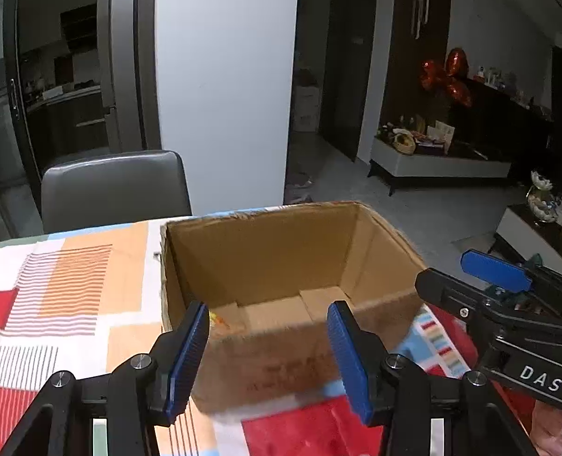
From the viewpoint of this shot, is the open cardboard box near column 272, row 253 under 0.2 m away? Nope
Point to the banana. I don't see the banana anywhere in the frame.
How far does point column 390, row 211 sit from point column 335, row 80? My estimate is 1.75 m.
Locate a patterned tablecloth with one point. column 39, row 314
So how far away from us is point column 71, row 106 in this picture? Roughly 2.27 m.
